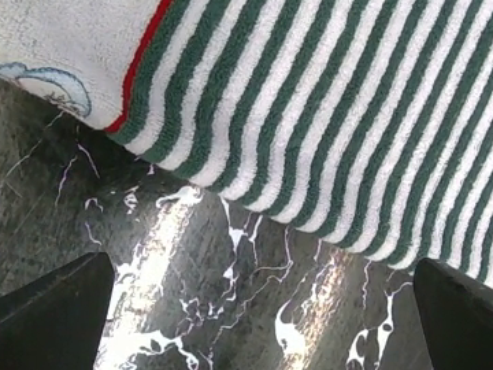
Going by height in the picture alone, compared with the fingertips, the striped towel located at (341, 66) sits higher.
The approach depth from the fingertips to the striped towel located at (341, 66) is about 14.3 cm.
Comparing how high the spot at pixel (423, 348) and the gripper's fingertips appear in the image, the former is lower.
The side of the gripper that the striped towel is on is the right.
